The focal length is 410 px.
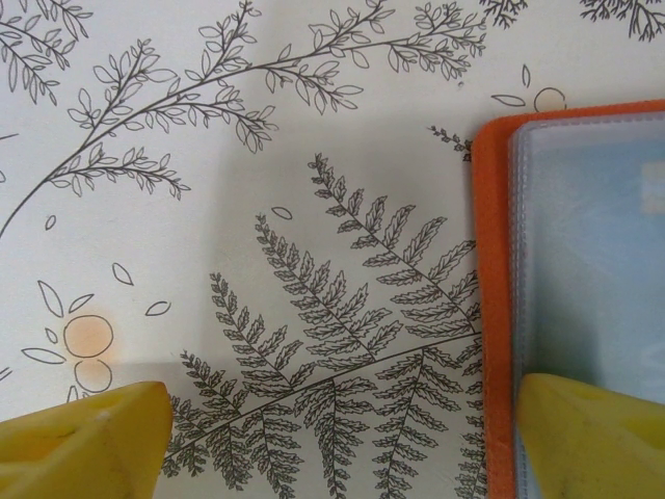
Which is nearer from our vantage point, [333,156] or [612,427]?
[612,427]

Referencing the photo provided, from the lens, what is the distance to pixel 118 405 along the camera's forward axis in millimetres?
78

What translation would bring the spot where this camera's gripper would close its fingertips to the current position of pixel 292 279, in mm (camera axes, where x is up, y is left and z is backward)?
(27, 12, -5)

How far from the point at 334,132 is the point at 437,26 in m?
0.035

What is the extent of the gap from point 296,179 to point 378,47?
0.037 m

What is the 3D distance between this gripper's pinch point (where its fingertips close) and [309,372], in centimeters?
1.1

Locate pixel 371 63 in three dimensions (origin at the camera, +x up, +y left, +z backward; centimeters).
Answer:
(4.4, -0.8, -9.5)

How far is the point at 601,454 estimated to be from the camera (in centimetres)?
6.5

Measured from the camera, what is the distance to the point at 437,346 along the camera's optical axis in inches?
3.86

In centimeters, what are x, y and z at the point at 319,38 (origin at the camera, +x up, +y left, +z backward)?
(5.0, 0.4, -9.6)

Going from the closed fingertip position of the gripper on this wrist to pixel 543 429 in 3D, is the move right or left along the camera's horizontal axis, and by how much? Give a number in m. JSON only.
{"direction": "right", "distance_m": 0.041}

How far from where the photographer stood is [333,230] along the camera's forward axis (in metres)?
0.098

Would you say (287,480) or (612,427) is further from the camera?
(287,480)

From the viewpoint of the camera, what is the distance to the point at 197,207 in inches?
3.88

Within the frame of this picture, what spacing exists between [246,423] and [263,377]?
1.3 cm

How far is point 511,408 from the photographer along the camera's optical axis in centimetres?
9.5

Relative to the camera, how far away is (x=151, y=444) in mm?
86

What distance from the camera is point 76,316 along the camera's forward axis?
0.101 m

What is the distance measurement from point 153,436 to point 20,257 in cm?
5.7

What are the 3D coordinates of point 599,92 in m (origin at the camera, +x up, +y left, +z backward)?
(0.037, -0.062, -0.094)

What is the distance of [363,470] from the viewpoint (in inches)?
3.94

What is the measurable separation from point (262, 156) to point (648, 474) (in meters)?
0.091

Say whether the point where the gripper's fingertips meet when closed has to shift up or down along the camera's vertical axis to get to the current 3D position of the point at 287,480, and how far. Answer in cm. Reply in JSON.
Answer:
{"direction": "down", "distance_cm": 2.4}

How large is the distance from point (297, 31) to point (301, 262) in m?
0.055
